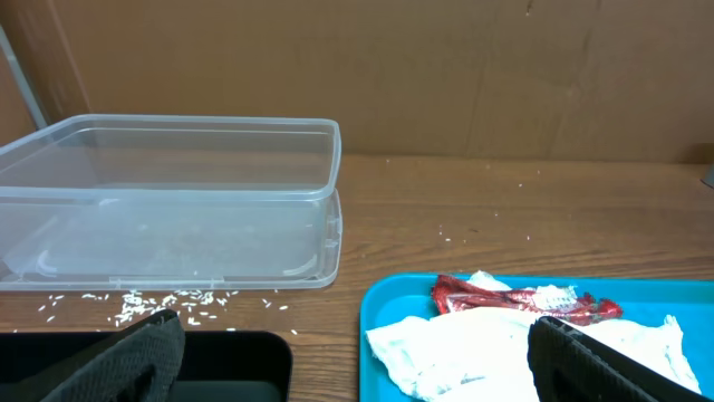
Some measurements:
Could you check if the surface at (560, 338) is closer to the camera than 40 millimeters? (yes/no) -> no
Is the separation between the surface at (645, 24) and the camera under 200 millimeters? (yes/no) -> no
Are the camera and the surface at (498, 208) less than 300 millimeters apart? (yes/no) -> no
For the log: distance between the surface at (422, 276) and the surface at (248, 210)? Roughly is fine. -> about 161 millimeters
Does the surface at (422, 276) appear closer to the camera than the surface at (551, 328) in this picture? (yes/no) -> no
